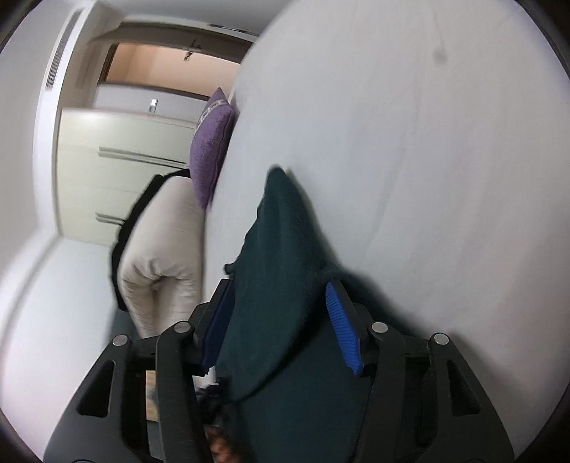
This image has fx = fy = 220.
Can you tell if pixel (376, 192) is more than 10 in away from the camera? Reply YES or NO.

NO.

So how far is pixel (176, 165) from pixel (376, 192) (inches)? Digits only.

103.5

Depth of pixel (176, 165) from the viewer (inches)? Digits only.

91.0

